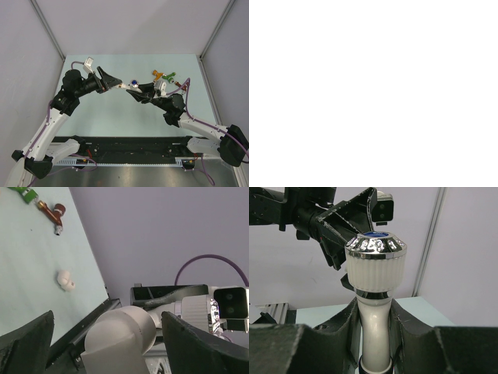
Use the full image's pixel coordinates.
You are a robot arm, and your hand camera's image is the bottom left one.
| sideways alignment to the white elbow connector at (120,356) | 8 millimetres right |
